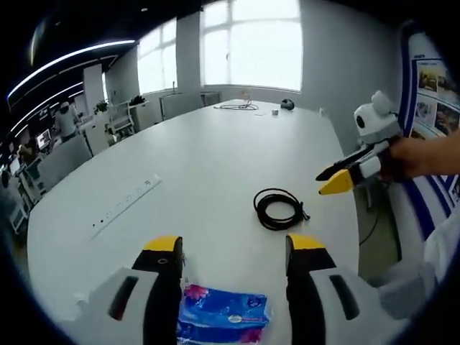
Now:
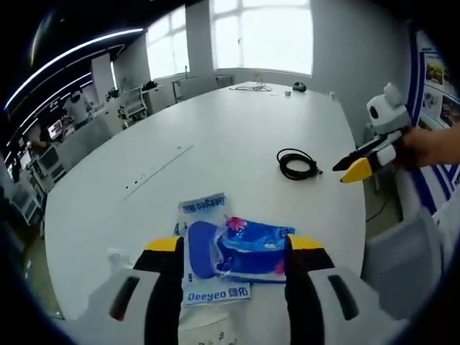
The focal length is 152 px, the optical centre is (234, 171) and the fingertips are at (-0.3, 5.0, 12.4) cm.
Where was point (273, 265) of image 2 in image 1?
[238, 336]
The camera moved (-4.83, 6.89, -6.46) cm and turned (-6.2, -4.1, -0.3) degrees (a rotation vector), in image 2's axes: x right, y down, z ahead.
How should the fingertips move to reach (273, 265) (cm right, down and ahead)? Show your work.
Same point in image 1: (238, 336)
Lens distortion: too large to triangulate
Depth ≈ 19.8 cm
Right of the camera ≈ 6.1 cm
Down from the camera ≈ 14.8 cm
Offset = (right, down, depth) - fingertips = (6.1, 14.8, 19.8) - (-0.3, 5.0, 12.4) = (6.4, 9.8, 7.4) cm
If I closed now, would that point be between the fingertips? no
